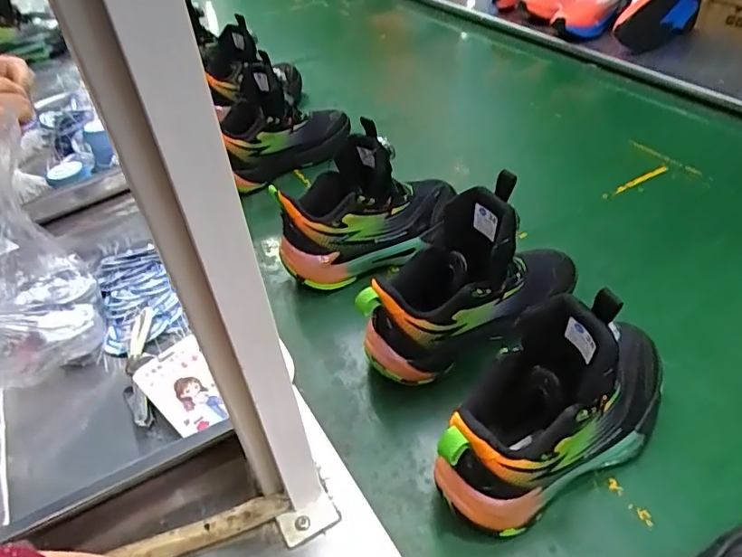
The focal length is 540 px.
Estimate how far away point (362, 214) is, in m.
0.57
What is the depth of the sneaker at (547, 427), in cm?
40.2
